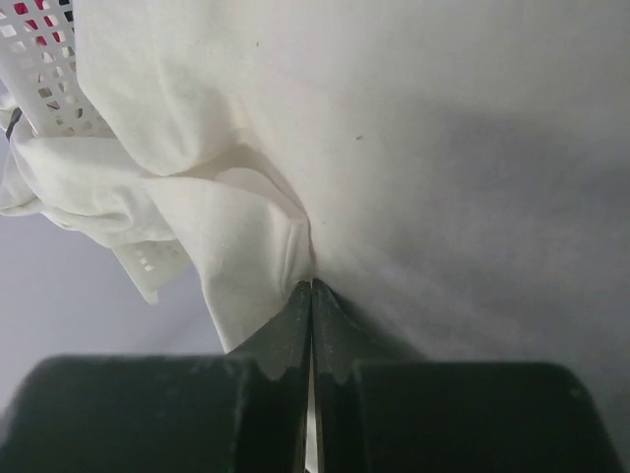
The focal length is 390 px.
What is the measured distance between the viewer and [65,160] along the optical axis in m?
0.281

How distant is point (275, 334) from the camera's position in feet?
0.294

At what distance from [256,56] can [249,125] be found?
0.114ft

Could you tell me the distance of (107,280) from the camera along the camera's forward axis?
2.074ft

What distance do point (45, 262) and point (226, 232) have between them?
1.852 feet

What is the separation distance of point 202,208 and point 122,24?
6.8 cm

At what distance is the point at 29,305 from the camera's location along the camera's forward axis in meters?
0.588

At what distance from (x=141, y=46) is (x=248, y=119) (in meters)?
0.041

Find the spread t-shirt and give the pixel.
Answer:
[443,127]

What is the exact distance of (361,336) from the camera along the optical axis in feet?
0.293

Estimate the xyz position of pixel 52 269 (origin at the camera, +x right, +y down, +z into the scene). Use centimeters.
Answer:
(-40.3, 4.2, 58.2)

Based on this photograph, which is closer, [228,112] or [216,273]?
[228,112]

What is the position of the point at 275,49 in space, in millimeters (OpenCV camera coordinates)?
(-10, -48, 96)

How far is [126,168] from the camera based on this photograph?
28.5cm

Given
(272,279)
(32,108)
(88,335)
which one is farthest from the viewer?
(88,335)

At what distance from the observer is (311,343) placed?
3.35 inches

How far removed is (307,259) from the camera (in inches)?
5.50

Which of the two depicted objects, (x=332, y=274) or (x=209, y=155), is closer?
(x=332, y=274)

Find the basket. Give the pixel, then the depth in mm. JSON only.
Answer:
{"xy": [43, 68], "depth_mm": 281}
